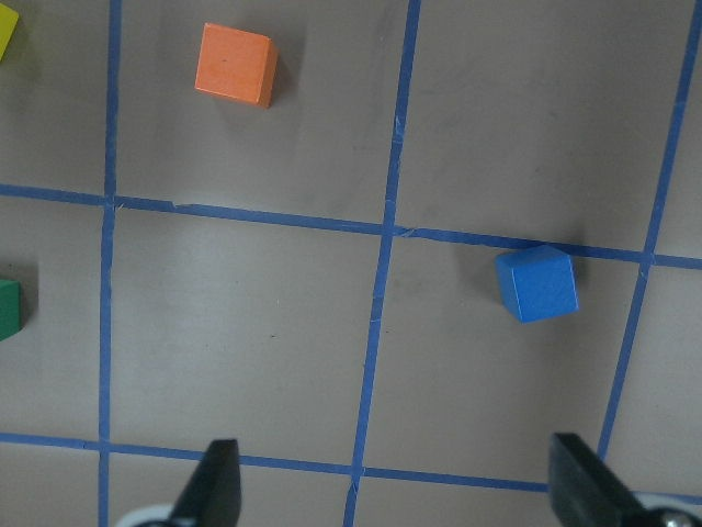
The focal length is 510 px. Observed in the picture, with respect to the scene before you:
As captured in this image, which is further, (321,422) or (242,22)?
(321,422)

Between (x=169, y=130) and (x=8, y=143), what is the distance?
0.460ft

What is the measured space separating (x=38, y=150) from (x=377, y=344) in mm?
342

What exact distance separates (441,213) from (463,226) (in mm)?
23

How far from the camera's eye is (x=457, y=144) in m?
0.44

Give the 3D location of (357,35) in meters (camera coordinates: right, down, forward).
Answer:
(0.003, -0.189, 0.423)

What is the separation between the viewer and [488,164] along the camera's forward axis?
0.45m

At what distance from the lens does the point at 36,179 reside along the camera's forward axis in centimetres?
44.3

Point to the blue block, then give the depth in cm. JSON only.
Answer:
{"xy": [535, 284], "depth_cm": 41.4}

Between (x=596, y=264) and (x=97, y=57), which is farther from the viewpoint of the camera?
(x=596, y=264)

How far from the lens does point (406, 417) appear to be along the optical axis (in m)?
0.49

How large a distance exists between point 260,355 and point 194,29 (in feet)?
0.94

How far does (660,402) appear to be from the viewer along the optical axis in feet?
1.61

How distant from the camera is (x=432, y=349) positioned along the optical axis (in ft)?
1.56

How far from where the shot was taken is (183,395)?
0.48 m

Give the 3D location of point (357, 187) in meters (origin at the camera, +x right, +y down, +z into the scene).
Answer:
(0.003, -0.067, 0.447)

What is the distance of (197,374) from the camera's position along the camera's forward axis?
1.572 feet
